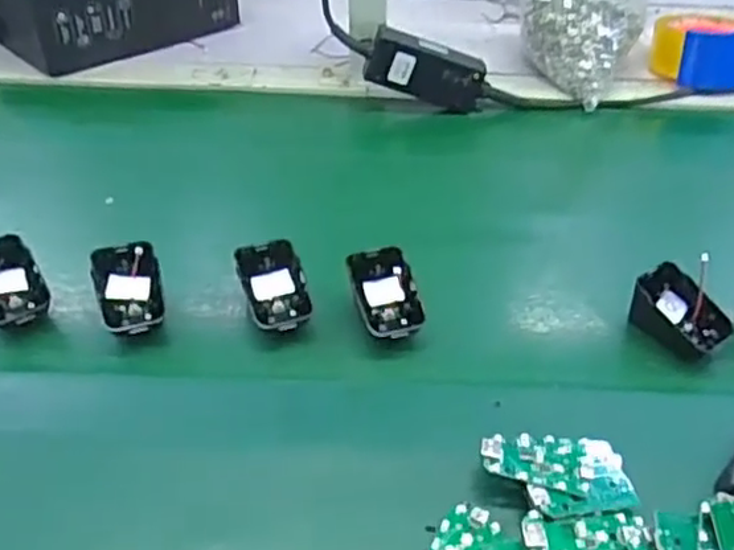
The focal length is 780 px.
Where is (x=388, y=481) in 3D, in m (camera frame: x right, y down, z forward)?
(0.012, 0.119, 0.451)

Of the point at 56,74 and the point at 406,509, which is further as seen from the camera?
the point at 56,74

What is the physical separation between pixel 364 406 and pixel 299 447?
0.05 meters

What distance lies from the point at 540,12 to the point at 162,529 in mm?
634

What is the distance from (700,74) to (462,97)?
0.28 metres

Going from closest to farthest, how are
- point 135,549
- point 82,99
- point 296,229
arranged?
1. point 135,549
2. point 296,229
3. point 82,99

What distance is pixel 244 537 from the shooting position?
42.5cm

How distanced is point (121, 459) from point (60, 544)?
0.176 feet

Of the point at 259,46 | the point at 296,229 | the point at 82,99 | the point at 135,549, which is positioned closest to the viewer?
the point at 135,549

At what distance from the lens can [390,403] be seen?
0.49 m

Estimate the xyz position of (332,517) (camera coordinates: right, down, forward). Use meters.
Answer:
(-0.019, 0.135, 0.436)

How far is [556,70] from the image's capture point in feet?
2.69

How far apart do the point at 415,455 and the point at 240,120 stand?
46.2cm

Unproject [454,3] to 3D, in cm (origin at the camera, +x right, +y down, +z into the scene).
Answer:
(11.4, -35.3, 101.3)

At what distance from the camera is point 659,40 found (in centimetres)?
84.9

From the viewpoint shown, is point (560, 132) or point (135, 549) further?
point (560, 132)

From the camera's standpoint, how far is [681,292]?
1.794ft

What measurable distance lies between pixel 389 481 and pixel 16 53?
672 millimetres

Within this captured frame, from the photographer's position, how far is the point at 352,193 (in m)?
0.77

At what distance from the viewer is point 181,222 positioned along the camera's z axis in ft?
2.31

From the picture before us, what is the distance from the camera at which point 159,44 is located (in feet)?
2.92

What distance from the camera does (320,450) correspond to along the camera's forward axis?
1.530 ft

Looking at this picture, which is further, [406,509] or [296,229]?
[296,229]
